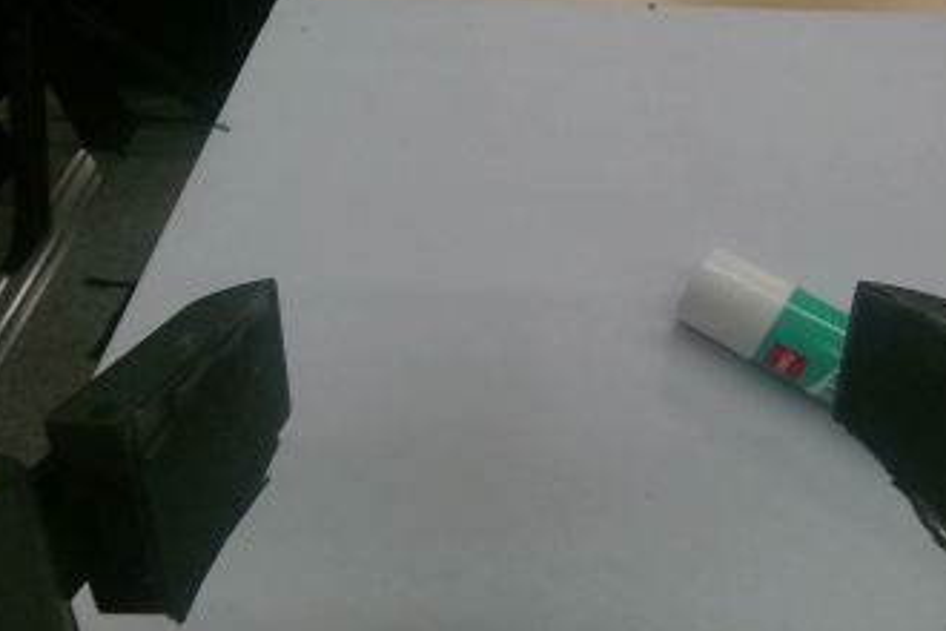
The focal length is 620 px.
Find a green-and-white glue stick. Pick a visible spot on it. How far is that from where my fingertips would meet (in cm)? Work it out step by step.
Where the fingertips would meet: at (548, 339), depth: about 11.4 cm
Green-and-white glue stick: at (743, 305), depth: about 17.8 cm
Forward = object depth - fingertip depth = 17.8 - 11.4 = 6.4 cm
Right of the fingertips: about 6.1 cm
Down from the fingertips: about -0.5 cm
Distance = sqrt(forward^2 + right^2 + down^2) = sqrt(6.4^2 + 6.1^2 + (-0.5)^2) = 8.9 cm
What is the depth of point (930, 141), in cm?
27.0
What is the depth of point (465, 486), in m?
0.165
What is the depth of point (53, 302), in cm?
103.8
